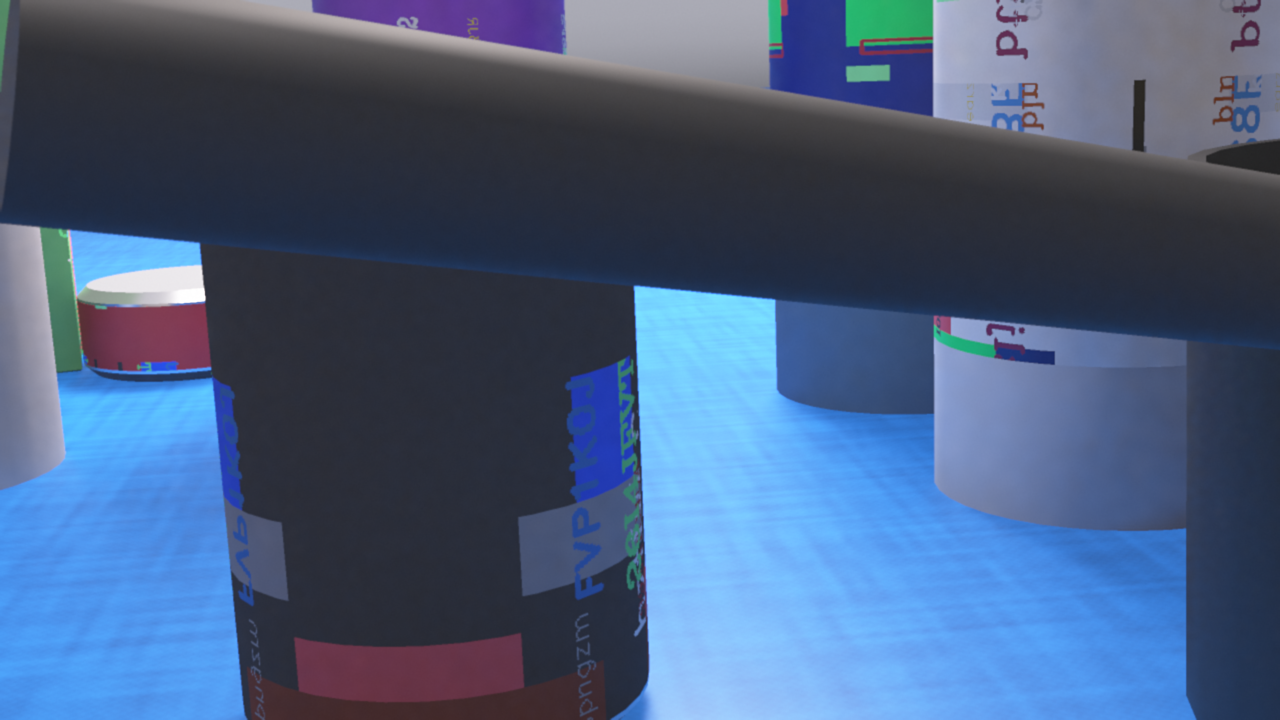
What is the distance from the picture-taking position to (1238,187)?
18.0 cm

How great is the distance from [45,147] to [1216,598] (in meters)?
0.20

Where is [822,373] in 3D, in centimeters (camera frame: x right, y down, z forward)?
(6.0, 0.4, 50.3)

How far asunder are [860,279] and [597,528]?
107mm

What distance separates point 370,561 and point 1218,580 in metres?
0.14

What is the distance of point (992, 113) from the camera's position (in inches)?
14.40

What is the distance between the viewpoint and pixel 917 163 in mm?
158

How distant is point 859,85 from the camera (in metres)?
0.48

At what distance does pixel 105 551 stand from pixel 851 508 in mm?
188

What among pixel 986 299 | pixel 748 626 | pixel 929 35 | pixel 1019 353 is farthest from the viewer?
pixel 929 35

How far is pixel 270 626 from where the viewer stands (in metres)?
0.25

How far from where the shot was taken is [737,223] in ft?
0.49

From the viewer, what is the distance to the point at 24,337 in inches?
17.75

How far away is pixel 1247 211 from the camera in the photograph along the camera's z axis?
7.03 inches

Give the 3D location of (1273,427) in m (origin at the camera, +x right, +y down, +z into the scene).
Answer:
(0.093, 0.010, 0.226)

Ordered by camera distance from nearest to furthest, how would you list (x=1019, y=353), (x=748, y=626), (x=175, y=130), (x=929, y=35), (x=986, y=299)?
(x=175, y=130), (x=986, y=299), (x=748, y=626), (x=1019, y=353), (x=929, y=35)

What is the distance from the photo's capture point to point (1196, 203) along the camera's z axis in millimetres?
175

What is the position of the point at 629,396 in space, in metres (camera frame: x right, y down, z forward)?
(-0.002, 0.006, 0.263)

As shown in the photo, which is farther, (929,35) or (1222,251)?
(929,35)

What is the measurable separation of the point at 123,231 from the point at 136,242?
1009 mm

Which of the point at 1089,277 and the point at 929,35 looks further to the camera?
the point at 929,35
